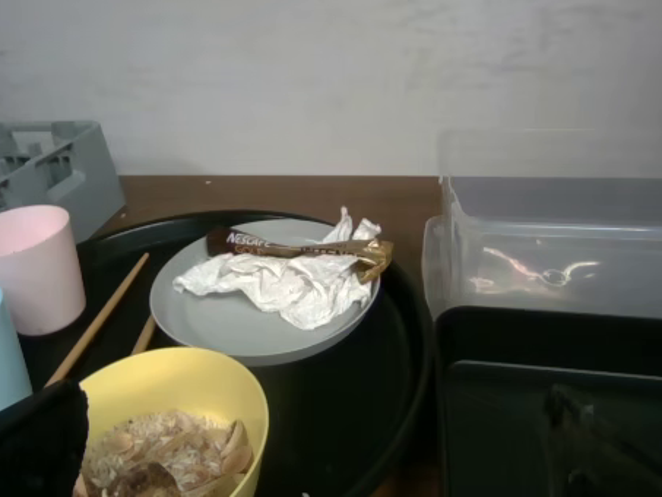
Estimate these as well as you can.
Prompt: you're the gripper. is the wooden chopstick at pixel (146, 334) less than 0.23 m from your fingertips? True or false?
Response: False.

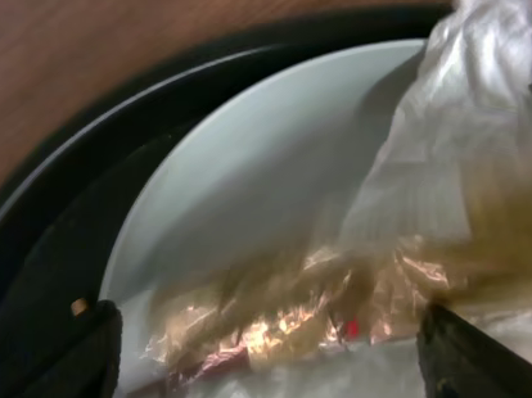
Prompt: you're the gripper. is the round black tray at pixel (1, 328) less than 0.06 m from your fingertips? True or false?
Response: False.

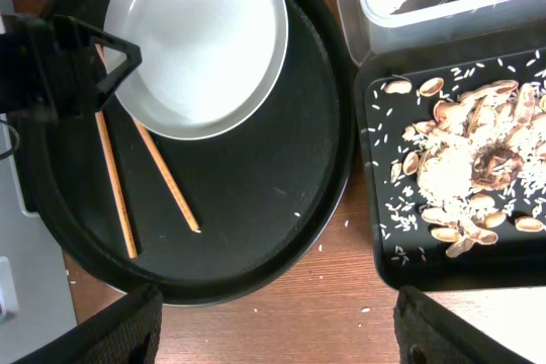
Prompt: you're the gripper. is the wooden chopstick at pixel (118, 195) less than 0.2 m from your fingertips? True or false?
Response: False.

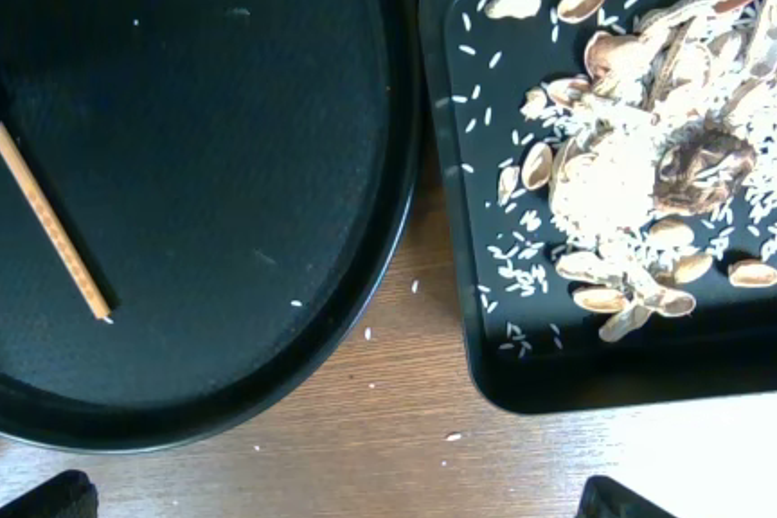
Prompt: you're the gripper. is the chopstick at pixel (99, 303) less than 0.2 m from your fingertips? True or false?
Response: False.

